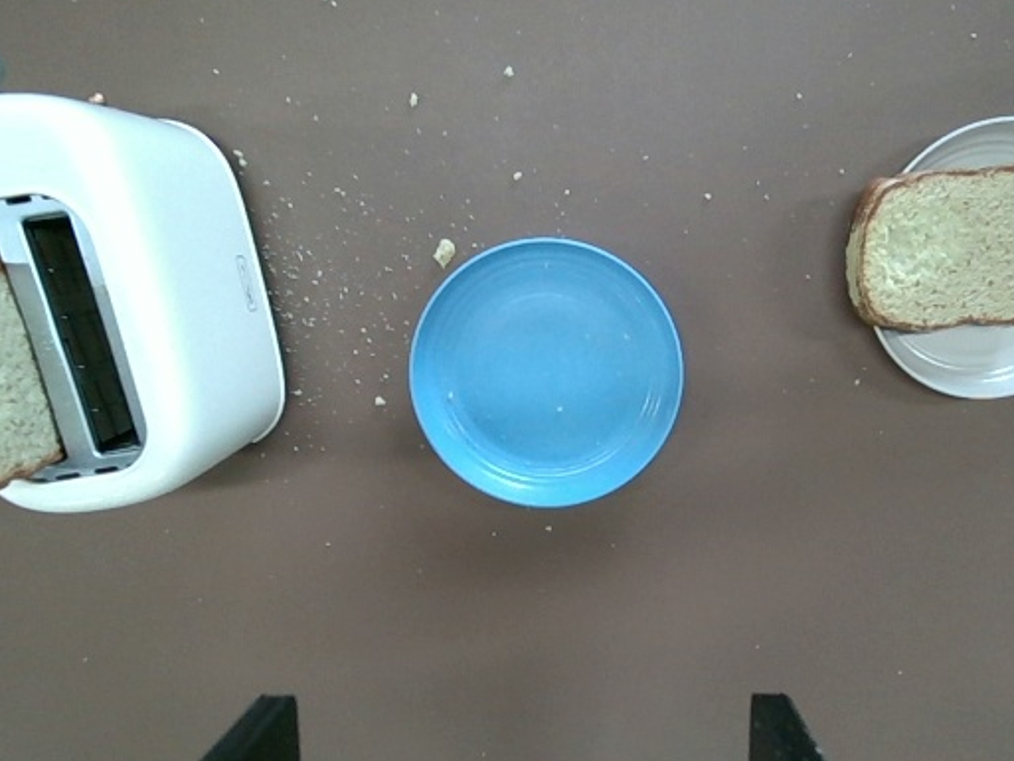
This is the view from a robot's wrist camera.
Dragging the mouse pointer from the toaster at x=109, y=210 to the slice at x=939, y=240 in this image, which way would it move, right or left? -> right
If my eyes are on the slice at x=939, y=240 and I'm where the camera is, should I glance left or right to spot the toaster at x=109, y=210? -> left
